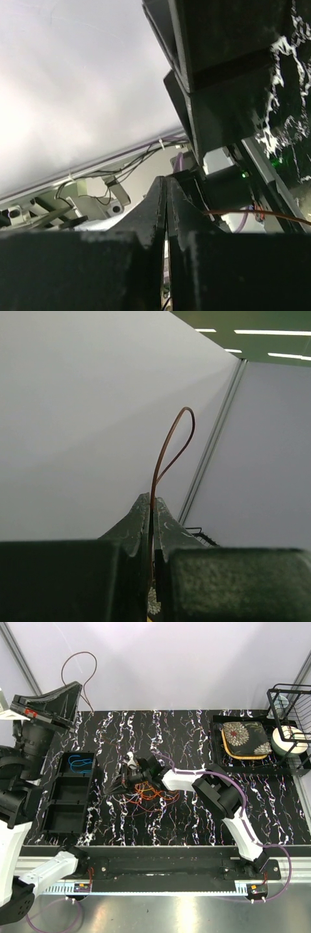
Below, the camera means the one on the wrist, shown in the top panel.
**How big is the gap between the gripper tips and the black tray located at (223, 33)? Tell me briefly.**
From the end effector fingertips to the black tray located at (223, 33) it is 103 mm.

